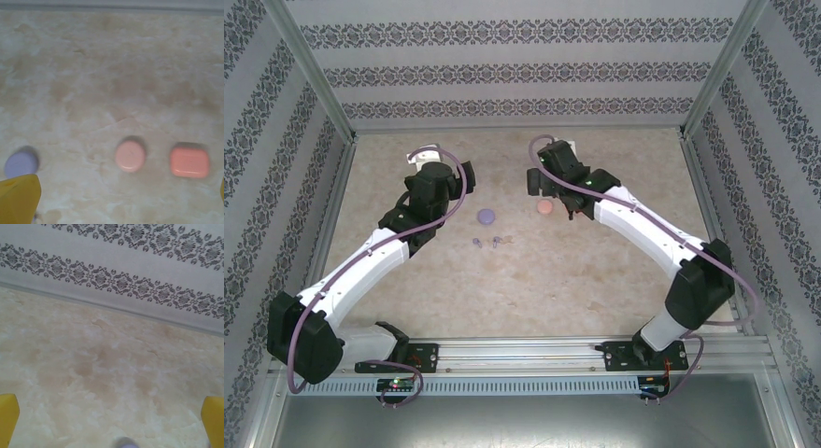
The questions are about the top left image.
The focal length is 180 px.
| lateral correction for the purple case located at column 21, row 163 | Left. |
| fingertip distance (the pink case located at column 129, row 156) | 19 cm. |
| Euclidean distance to the orange case located at column 190, row 161 from fingertips | 21 cm. |
| gripper advance needed to reach the purple case located at column 21, row 163 | 16 cm. |
